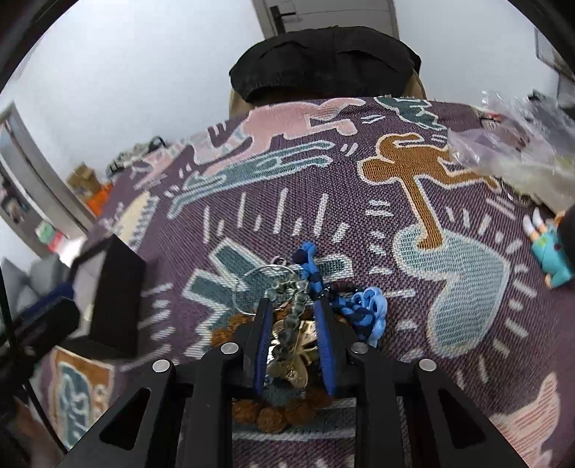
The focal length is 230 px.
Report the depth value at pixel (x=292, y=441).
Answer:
Looks like 10 centimetres.
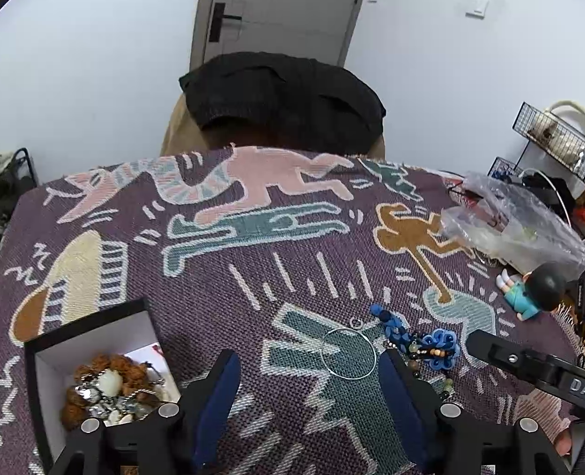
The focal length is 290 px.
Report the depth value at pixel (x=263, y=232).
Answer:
Looks like 32 centimetres.
